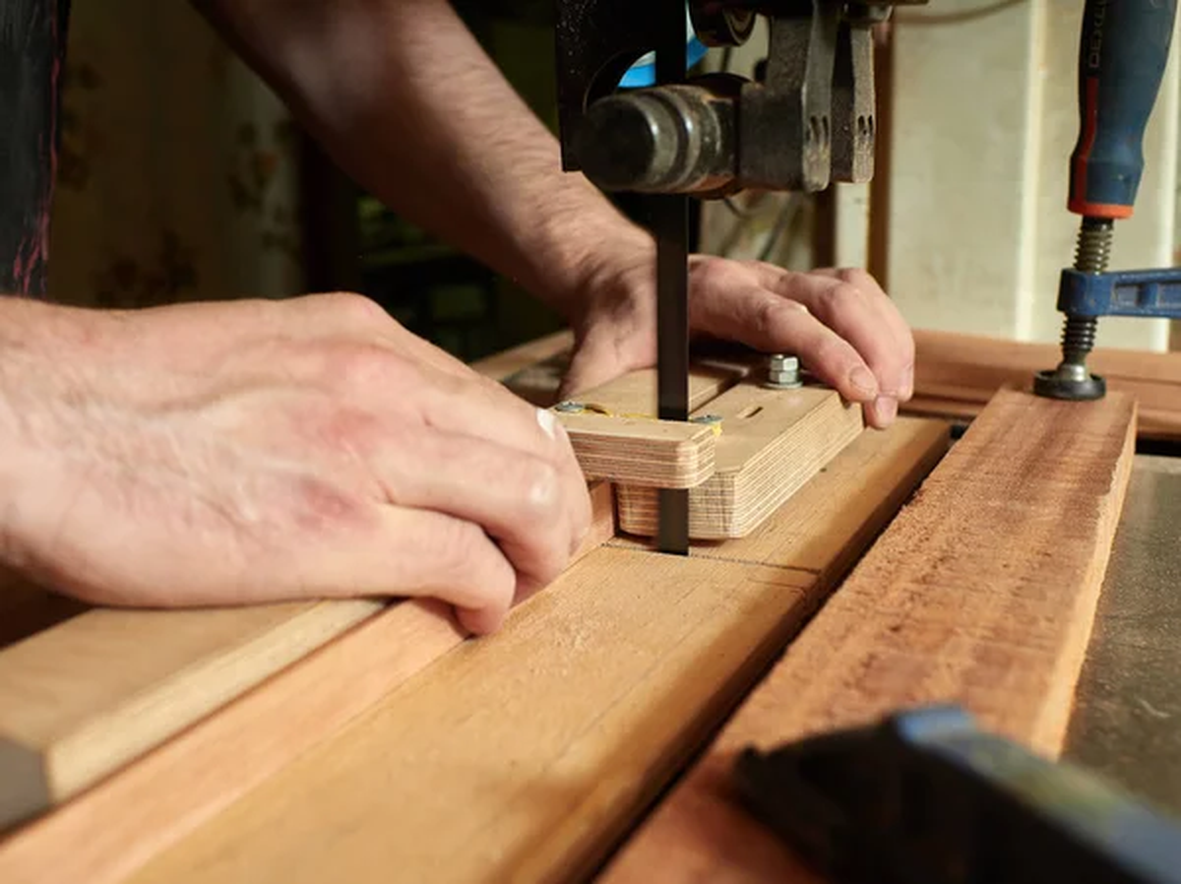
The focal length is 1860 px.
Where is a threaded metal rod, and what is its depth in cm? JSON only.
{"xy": [1081, 327], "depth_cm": 82.2}
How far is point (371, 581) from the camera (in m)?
0.570
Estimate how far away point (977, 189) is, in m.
1.061
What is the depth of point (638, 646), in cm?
59.6
